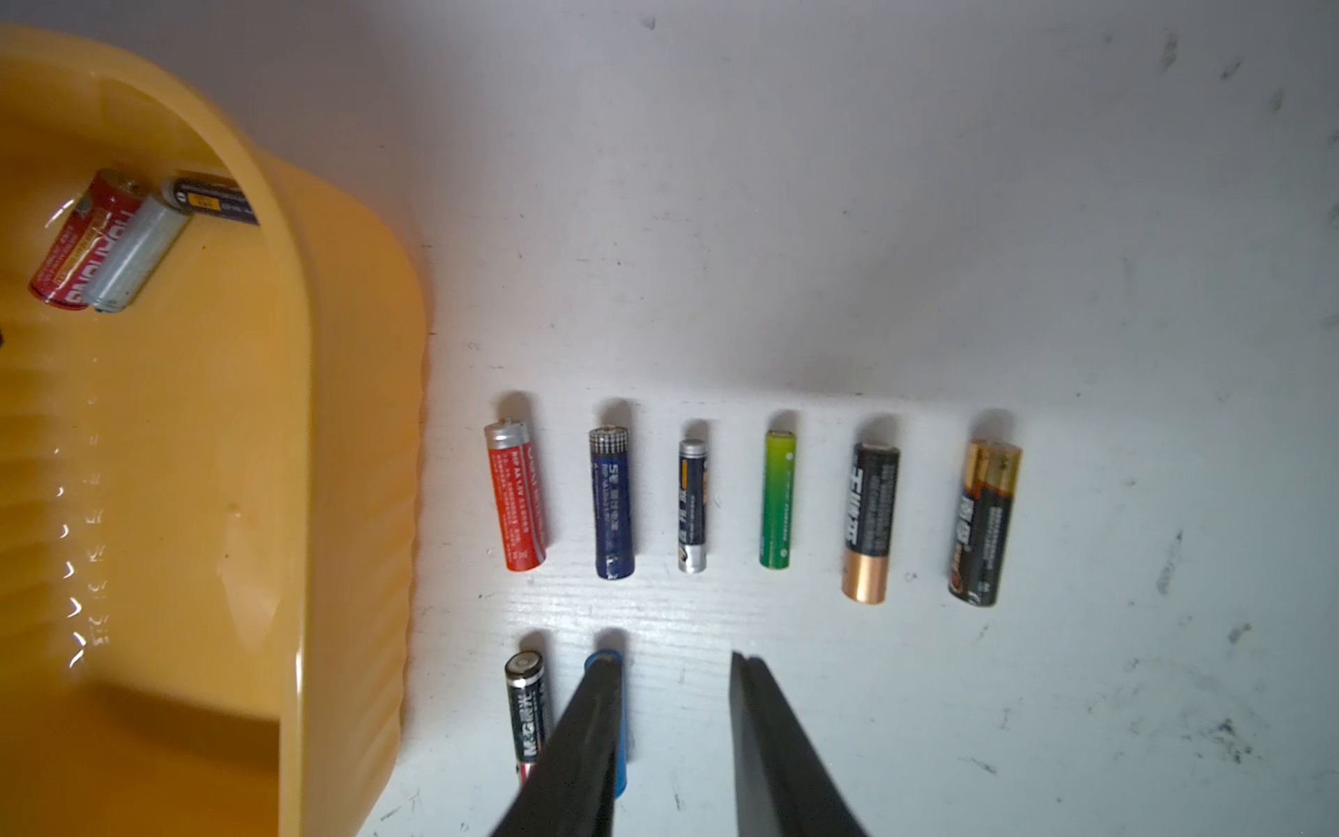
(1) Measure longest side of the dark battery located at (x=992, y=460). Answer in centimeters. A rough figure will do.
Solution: Maybe 5 centimeters.
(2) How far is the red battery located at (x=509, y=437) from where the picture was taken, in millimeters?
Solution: 152 millimeters from the camera.
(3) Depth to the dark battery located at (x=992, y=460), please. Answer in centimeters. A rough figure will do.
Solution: I'd estimate 14 centimeters.
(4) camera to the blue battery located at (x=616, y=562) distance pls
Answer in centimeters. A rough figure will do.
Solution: Close to 16 centimeters.
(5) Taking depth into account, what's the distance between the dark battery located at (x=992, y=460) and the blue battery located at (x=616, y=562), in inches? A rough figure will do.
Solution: Around 5 inches.
